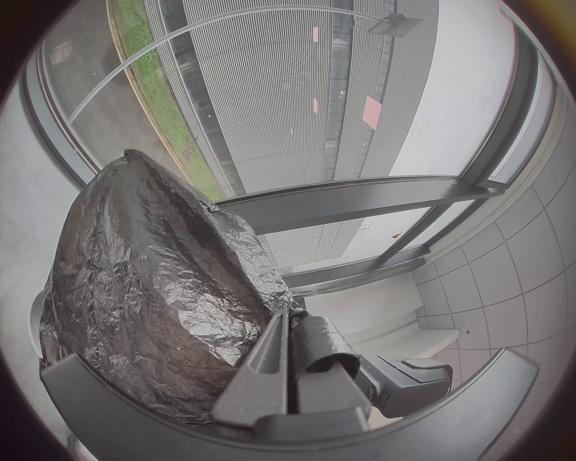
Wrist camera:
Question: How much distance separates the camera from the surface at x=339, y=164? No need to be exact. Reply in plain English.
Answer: The image puts the surface at x=339, y=164 at a depth of 0.58 m.

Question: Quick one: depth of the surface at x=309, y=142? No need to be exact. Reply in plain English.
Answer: The image puts the surface at x=309, y=142 at a depth of 0.48 m.

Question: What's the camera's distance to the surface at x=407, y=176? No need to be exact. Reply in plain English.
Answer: Measured from the camera, the surface at x=407, y=176 is 0.64 m away.

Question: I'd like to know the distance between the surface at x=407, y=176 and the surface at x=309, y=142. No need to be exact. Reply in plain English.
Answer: The vector from the surface at x=407, y=176 to the surface at x=309, y=142 has a length of 0.56 m.

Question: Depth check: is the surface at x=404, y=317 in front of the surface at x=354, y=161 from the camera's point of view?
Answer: No.

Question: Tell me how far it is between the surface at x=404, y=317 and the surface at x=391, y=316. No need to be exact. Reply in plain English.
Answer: Between the surface at x=404, y=317 and the surface at x=391, y=316, the distance is 0.54 m.

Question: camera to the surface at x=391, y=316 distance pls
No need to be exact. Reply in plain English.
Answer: From the viewpoint of this photo, the surface at x=391, y=316 is 2.02 m away.

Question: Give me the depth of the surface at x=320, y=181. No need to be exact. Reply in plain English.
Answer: Looking through the camera, the surface at x=320, y=181 is about 0.64 m away.

